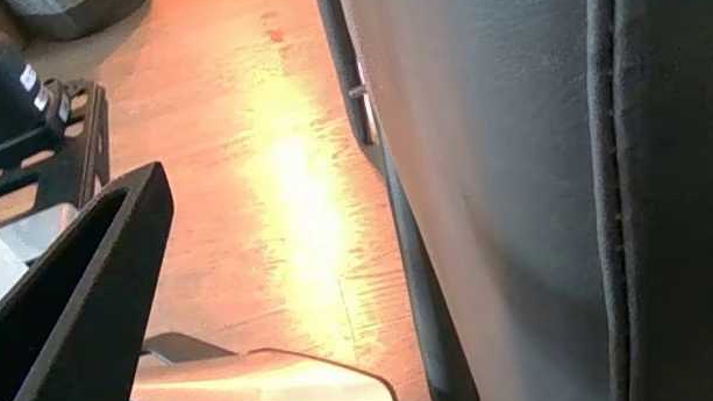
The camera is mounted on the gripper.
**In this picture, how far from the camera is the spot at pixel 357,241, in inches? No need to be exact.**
The depth is 45 inches.

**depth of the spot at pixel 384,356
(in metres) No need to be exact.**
Approximately 0.96 metres.

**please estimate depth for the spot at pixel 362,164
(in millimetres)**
Estimated at 1272 millimetres.

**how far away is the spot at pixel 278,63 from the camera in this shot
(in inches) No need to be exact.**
That's 64 inches.

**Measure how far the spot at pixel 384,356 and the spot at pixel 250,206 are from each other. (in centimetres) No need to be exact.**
The distance is about 42 centimetres.

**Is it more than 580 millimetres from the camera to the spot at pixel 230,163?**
yes

